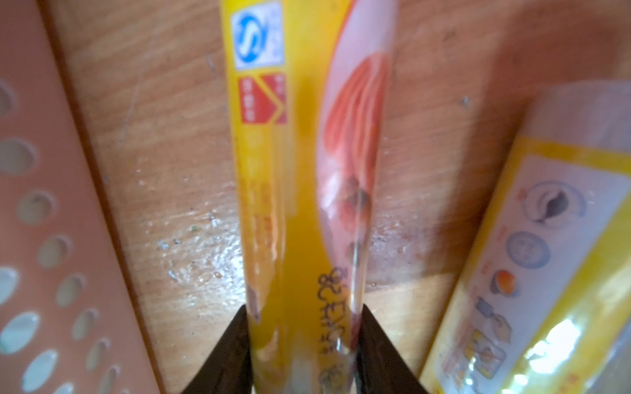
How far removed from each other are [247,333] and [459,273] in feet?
0.31

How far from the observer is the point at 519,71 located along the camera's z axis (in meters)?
0.07

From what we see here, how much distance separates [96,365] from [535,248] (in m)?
0.16

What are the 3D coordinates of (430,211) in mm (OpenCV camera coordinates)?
(51, 7, 92)

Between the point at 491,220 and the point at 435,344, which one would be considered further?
the point at 435,344

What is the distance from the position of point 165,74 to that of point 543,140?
4.70 inches

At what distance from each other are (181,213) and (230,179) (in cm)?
2.7

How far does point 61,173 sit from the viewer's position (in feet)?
0.26

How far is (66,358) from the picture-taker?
0.253 feet

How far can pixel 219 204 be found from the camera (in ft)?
0.30

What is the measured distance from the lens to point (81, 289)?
0.08 m

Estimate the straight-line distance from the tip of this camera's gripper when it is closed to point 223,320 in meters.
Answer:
0.05

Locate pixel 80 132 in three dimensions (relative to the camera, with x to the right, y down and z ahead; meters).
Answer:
(-0.087, -0.022, 0.084)

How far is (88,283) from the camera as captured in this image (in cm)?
8.7

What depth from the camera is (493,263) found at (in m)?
0.07

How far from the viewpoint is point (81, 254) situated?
0.09 m

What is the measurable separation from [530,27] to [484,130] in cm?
3.1

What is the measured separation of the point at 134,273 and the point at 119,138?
0.06 metres

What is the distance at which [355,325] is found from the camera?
7.0cm

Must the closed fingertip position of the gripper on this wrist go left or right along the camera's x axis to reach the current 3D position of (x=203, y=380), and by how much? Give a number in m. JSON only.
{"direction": "left", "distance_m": 0.029}

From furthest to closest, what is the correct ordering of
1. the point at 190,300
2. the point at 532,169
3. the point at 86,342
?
the point at 190,300 > the point at 86,342 > the point at 532,169

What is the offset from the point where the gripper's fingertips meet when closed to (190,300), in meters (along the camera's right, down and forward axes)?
(-0.059, -0.001, 0.013)

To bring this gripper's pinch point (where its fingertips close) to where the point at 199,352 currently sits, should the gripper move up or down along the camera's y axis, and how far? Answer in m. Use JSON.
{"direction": "down", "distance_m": 0.030}

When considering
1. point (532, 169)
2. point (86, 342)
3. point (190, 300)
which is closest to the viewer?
point (532, 169)

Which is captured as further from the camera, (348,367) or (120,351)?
(120,351)

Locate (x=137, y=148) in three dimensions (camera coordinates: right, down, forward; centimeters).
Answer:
(-6.6, -1.6, 8.5)

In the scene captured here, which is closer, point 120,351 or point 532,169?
point 532,169
